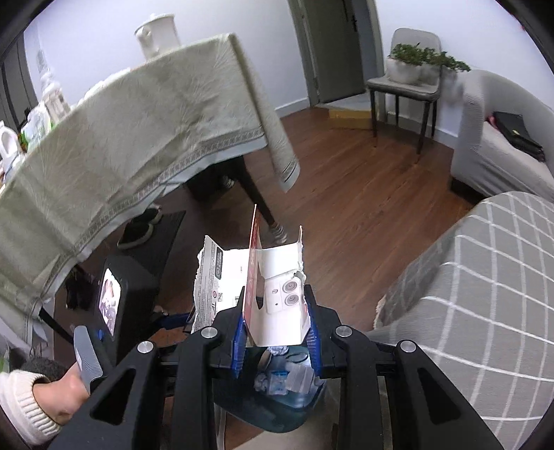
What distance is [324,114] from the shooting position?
178.2cm

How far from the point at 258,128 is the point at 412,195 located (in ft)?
2.653

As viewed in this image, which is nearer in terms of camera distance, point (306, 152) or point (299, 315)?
point (299, 315)

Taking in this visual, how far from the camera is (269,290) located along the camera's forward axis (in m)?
0.134

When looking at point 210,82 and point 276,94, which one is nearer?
point 210,82

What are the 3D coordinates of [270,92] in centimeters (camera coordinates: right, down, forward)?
(-5.7, -123.0, 173.4)

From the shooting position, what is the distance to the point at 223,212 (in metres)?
1.058

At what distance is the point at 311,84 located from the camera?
1.890m

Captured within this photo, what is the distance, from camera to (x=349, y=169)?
1098 mm

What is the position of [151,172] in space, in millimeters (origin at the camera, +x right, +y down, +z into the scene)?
(-258, -111, 383)

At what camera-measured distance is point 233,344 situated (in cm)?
7.2

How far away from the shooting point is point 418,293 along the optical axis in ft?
0.614

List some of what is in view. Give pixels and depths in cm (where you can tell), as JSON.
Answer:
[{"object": "grey armchair", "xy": [498, 146]}, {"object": "torn white carton", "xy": [277, 300], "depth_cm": 12.9}, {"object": "cream cloth", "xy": [118, 139], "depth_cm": 30.6}, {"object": "bin", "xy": [277, 416], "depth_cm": 40.2}, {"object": "potted plant", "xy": [410, 68]}, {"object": "small lit screen", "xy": [109, 304], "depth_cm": 12.2}]

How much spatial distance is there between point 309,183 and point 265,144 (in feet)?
2.071

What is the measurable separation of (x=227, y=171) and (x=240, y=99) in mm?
781

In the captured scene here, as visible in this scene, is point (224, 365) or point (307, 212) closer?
point (224, 365)

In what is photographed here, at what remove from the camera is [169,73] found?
30.1cm

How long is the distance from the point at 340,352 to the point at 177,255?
0.985 metres
